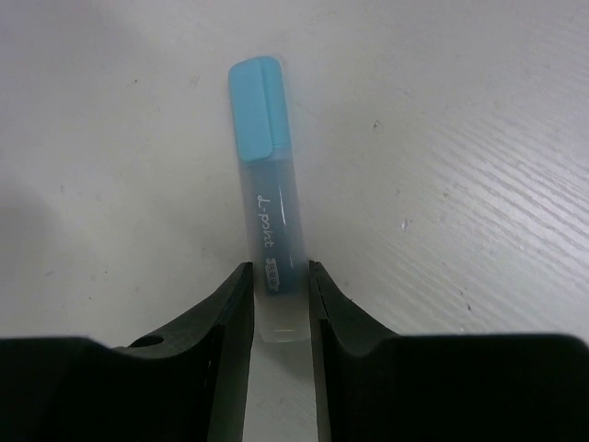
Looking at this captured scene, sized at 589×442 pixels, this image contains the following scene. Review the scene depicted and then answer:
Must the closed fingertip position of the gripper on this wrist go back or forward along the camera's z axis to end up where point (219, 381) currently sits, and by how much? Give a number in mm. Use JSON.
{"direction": "back", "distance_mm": 74}

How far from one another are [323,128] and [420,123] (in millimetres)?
39

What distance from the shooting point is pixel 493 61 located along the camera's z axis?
13.8 centimetres

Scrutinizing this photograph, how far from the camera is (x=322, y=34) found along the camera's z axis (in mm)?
156

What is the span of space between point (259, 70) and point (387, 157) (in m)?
0.06

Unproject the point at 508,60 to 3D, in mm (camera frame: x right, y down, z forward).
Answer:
(81, -62, 137)

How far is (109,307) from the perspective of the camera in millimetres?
180

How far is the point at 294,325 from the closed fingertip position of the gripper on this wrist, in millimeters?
23

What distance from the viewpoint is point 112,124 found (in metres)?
0.18

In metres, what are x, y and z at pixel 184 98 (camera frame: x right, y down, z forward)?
(-0.053, -0.059, 0.173)

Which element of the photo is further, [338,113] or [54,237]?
[54,237]

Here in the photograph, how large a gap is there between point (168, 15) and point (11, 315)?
7.07 inches

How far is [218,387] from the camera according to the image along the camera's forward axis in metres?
0.07

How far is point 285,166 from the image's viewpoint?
0.15m

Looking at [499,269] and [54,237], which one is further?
[54,237]

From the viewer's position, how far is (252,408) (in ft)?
0.52

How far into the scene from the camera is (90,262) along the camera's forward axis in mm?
184

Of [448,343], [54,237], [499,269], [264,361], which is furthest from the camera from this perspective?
[54,237]

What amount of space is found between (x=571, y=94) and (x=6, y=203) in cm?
27.2

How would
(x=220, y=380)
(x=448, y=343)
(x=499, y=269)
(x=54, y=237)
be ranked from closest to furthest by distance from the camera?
(x=448, y=343) → (x=220, y=380) → (x=499, y=269) → (x=54, y=237)

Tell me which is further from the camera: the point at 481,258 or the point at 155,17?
the point at 155,17

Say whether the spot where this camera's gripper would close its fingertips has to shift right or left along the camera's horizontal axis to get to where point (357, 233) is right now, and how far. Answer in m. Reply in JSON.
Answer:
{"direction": "right", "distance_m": 0.030}

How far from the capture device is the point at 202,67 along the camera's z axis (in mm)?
171

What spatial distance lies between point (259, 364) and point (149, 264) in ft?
0.23

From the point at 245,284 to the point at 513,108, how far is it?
11.8 centimetres

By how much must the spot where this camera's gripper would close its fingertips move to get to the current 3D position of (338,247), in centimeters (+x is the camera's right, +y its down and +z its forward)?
(2.3, -0.9, 0.3)

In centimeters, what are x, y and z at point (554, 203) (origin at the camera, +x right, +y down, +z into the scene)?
(9.4, -0.7, 13.2)
